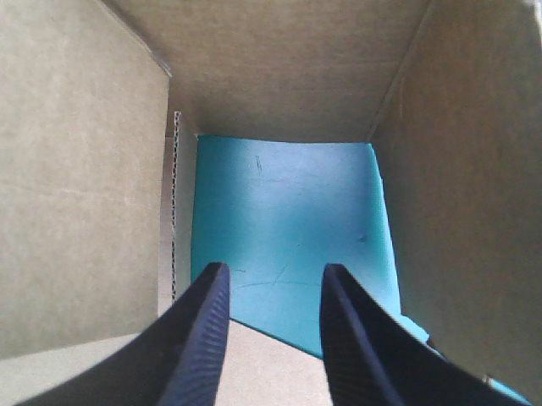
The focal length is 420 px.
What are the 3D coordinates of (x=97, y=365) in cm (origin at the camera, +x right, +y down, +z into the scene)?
(-2.9, 3.0, 7.0)

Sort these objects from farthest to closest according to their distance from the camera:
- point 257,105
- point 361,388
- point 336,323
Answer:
point 257,105, point 336,323, point 361,388

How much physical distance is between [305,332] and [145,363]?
190 mm

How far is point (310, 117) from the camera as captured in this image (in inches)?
8.62

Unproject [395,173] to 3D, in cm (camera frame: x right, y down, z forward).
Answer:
(6.4, -0.5, 21.4)

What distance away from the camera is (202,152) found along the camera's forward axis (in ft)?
0.842

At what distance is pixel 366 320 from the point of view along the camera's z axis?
88mm

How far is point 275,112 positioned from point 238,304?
0.118 metres

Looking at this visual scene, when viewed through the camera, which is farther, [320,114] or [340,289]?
[320,114]

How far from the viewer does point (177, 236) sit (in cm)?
23.8

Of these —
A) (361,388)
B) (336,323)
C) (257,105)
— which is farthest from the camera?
(257,105)

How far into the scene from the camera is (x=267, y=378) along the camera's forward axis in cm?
24.7

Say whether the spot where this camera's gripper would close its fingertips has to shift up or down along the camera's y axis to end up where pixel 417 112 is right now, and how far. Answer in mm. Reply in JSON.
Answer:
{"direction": "up", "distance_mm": 61}

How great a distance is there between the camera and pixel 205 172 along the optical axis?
256 millimetres

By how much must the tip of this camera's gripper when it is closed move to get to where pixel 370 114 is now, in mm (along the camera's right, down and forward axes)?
(50, -67, 91)

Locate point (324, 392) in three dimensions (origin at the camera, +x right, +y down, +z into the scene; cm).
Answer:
(3.2, 12.1, 24.4)

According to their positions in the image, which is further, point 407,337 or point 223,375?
point 223,375

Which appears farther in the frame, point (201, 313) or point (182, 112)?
point (182, 112)

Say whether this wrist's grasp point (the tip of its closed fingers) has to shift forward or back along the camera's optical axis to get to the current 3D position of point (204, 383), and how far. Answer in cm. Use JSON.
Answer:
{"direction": "back", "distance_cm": 3.5}

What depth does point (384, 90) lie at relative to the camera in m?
0.187

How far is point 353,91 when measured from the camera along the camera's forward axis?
0.189 meters

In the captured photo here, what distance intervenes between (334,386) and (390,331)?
0.027 m

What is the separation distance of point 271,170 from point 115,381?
0.631 feet

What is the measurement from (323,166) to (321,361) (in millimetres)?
114

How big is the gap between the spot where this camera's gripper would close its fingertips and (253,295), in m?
0.134

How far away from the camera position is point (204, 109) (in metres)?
0.219

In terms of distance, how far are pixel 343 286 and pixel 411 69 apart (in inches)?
4.00
